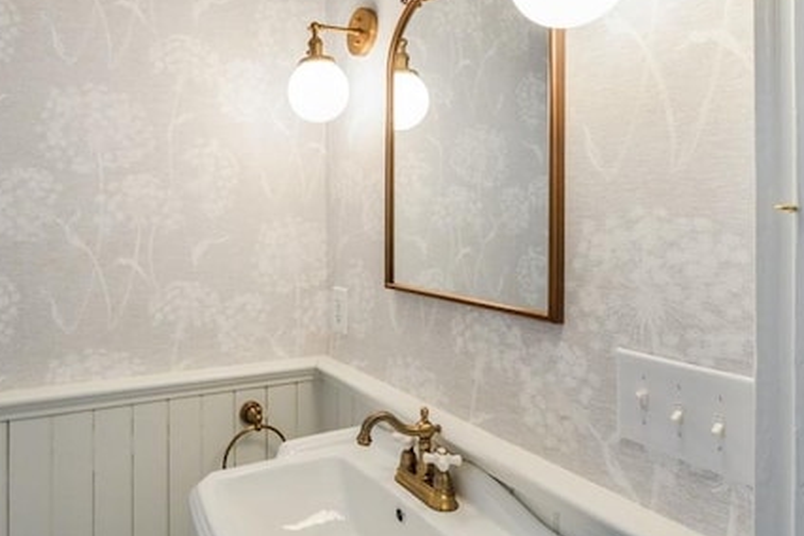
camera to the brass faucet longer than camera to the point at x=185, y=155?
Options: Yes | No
No
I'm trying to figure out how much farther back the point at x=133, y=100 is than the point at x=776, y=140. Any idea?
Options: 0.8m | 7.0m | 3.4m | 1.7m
0.8m
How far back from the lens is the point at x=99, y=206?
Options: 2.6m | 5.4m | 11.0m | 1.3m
1.3m
